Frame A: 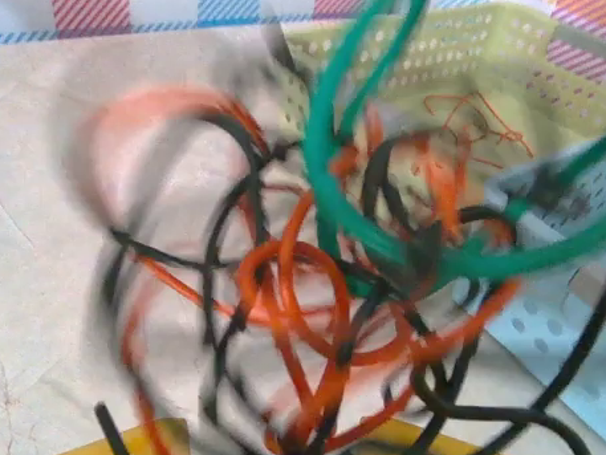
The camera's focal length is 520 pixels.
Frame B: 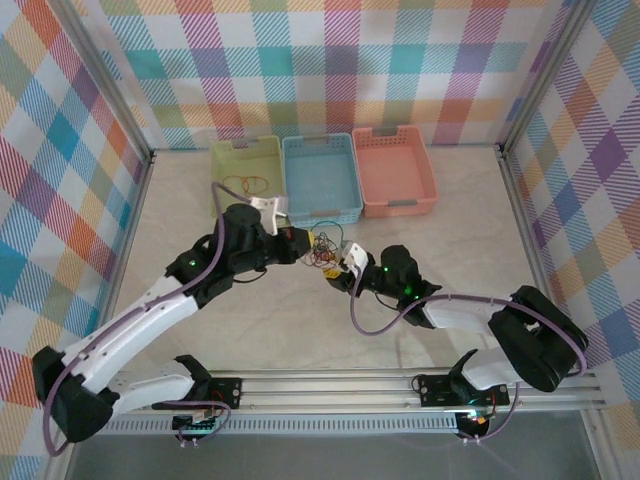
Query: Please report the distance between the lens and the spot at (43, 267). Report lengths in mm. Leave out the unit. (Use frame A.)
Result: 292
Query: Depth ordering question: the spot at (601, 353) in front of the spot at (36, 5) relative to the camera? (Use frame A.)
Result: yes
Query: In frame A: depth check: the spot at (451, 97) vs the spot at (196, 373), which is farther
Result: spot at (451, 97)
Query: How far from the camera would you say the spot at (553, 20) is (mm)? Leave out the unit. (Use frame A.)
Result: 510
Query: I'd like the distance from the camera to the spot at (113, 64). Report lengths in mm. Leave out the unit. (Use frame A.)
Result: 509
